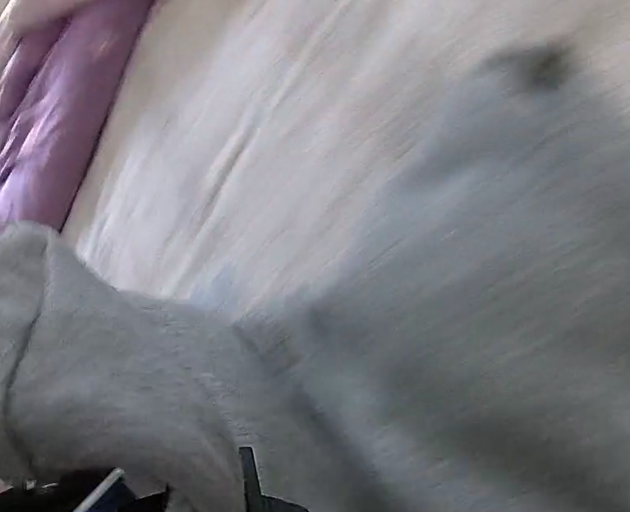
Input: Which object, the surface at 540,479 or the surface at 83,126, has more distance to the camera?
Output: the surface at 83,126
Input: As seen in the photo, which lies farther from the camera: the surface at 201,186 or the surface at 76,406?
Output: the surface at 201,186
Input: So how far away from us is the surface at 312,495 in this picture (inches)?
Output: 6.4 inches
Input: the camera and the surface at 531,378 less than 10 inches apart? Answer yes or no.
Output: yes
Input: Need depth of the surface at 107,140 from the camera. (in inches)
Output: 27.0 inches
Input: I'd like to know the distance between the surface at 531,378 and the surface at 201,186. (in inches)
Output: 13.8 inches
